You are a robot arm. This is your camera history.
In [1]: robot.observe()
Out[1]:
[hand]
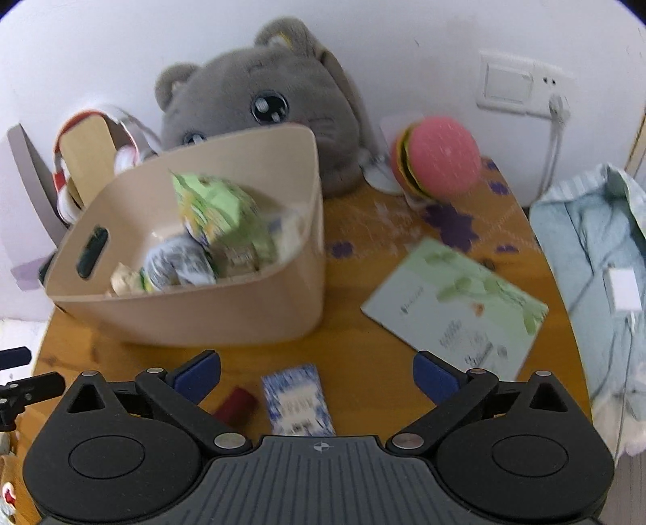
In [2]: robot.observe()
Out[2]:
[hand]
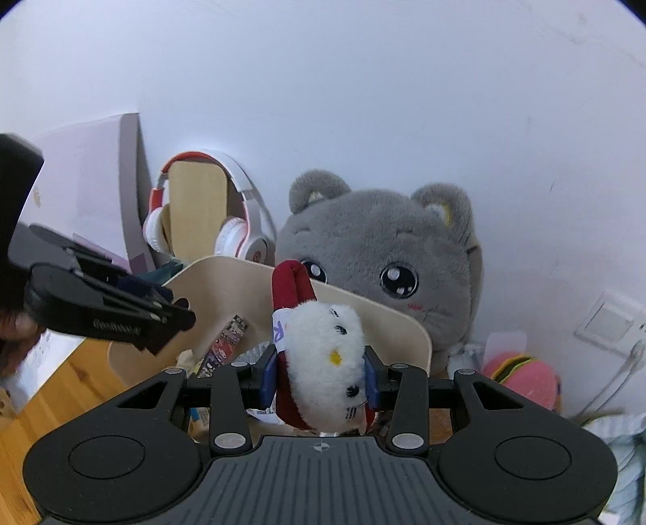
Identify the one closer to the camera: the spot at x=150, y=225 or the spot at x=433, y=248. The spot at x=433, y=248 is in front.
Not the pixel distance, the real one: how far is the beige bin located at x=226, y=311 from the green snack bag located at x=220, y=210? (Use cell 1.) Around 0.121 m.
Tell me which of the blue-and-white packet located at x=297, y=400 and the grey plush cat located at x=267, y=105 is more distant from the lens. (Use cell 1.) It's the grey plush cat.
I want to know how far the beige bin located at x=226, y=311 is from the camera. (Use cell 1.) 0.210 m or so.
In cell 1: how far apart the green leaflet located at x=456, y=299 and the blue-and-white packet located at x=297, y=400 About 0.183 m, straight-line.
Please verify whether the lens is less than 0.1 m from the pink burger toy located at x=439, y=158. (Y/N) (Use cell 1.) N
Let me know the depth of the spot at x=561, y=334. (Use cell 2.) The spot at x=561, y=334 sits about 0.327 m away.
